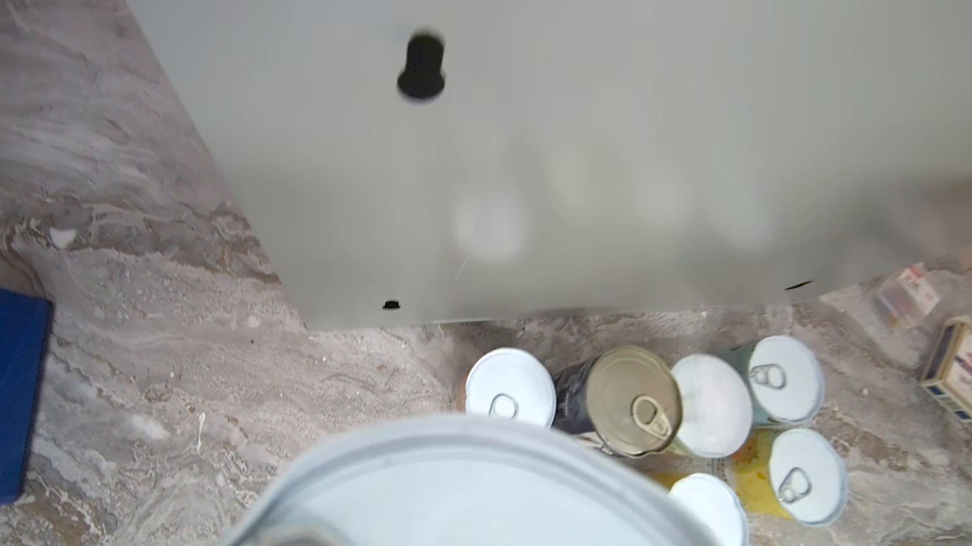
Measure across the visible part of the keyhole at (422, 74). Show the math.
Actual size ≈ 2.0 cm
Opposite edges: (415, 101), (435, 34)
Apparent size = √((435 - 415)² + (101 - 34)²) = 70 px
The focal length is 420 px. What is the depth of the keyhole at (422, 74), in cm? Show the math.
Distance = focal length × actual size / apparent size = 420 × 2.0 / 70 = 12.0 cm
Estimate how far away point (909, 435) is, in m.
0.455
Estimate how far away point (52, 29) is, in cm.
41.6
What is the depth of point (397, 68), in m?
0.123
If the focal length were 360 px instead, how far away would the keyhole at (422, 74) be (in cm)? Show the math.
Distance = focal length × actual size / apparent size = 360 × 2.0 / 70 = 10.3 cm
